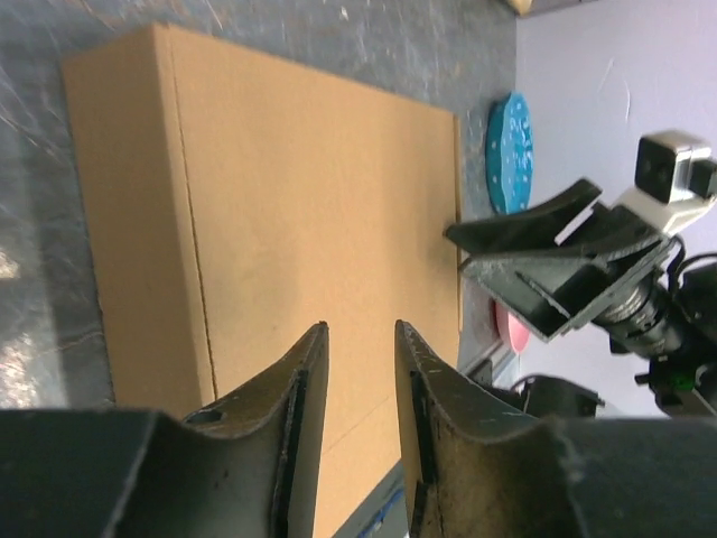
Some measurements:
[request] gripper pushed 10 centimetres where it points... still short of the lid at (x=313, y=213)?
[reply] No
[request] The lid at (x=313, y=213): left or right of the hand?
[reply] Left
